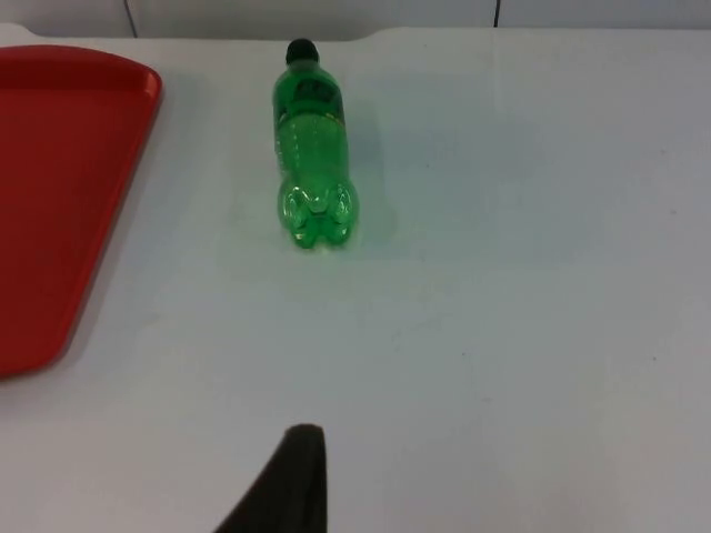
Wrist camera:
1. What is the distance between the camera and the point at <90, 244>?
0.533 metres.
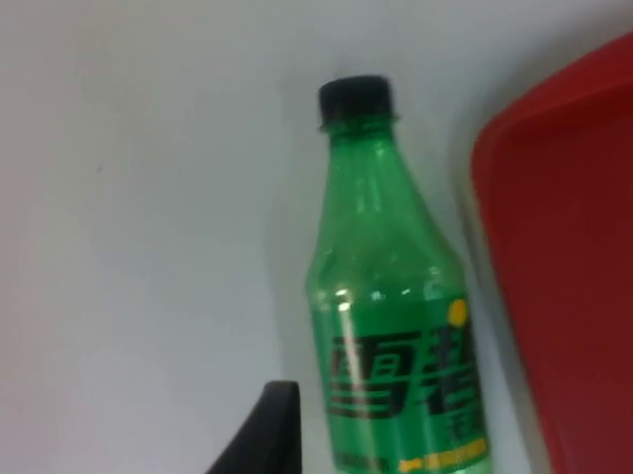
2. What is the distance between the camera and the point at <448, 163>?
0.283 metres.
